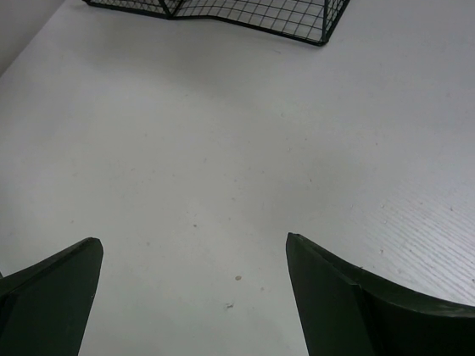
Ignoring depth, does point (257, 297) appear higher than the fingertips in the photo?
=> No.
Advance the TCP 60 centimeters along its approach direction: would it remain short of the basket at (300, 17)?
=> No.
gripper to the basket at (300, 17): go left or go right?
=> Right.
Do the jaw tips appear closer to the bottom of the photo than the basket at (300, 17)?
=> Yes.
